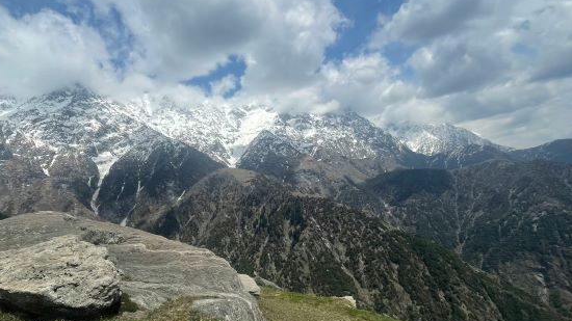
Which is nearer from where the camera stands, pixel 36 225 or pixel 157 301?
pixel 157 301

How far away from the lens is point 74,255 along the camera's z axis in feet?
102

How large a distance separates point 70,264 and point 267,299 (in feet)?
100

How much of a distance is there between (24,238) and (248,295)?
92.2 feet

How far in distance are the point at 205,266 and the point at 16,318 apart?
19480mm

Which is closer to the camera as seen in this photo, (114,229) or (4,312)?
(4,312)

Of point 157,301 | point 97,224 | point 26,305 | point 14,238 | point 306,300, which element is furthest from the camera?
point 306,300

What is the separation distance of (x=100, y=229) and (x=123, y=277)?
53.1 ft

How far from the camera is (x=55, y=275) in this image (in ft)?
92.0

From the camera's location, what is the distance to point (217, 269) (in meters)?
42.9

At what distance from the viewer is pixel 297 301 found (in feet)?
205

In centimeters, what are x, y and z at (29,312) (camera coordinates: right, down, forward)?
(-1721, 1026, 2637)

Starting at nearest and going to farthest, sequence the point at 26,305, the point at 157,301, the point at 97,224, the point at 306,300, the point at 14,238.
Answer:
the point at 26,305 < the point at 157,301 < the point at 14,238 < the point at 97,224 < the point at 306,300

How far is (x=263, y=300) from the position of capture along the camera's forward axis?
2035 inches

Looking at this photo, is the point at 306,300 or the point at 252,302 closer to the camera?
the point at 252,302

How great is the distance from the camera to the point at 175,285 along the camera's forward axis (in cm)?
3688

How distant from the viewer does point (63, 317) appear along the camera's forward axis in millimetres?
26644

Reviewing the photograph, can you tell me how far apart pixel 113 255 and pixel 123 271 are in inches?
221

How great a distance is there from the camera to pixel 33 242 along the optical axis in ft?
147

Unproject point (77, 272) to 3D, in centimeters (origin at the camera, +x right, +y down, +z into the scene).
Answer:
(-1522, 826, 2902)

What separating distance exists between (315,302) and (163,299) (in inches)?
1521

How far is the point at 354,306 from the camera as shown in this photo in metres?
75.8

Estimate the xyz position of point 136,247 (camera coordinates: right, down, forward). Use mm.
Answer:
(-17386, 10268, 46900)
